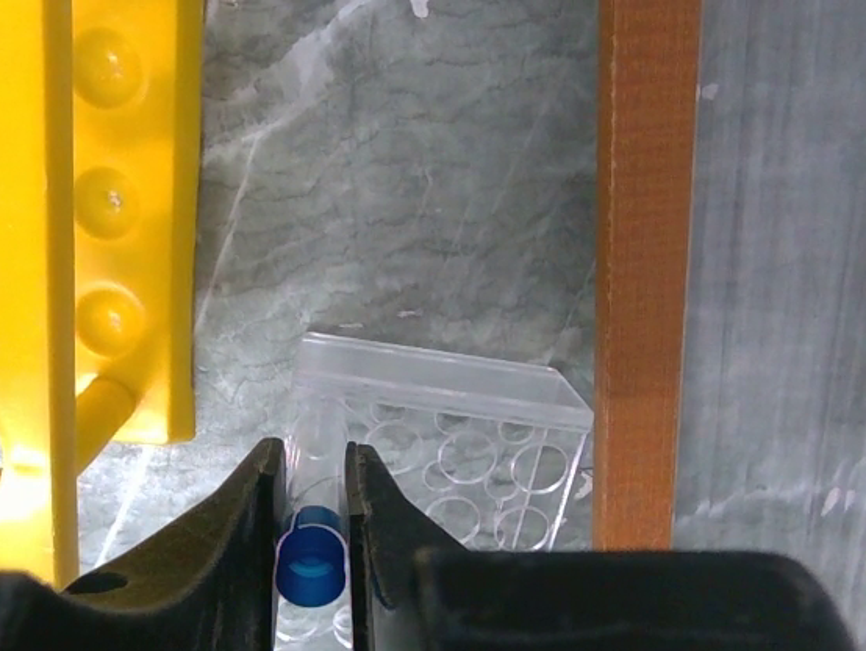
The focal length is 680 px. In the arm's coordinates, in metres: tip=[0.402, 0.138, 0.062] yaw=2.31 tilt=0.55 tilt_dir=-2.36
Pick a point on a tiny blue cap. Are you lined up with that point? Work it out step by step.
Tiny blue cap: at (311, 548)
Going straight down, the gripper lands at: (319, 457)
Offset right in the image ≈ 0.000 m
Offset up in the image ≈ -0.001 m
Image right, in the arm's axes = (cos(yaw), sin(yaw)) = (cos(2.31), sin(2.31)) = (-0.674, 0.739)
Image up, in the arm's axes = (-sin(yaw), cos(yaw)) = (-0.739, -0.674)
Move = offset right * image right + offset up * image up = 0.000 * (-0.674, 0.739) + (-0.001) * (-0.739, -0.674) = (0.001, 0.001) m
Target = tip + move = (0.402, 0.138) + (0.001, 0.001) = (0.403, 0.139) m
Distance to move = sqrt(0.001^2 + 0.001^2) = 0.001 m
Lined up (within 0.02 m)? 0.001 < 0.02, so yes
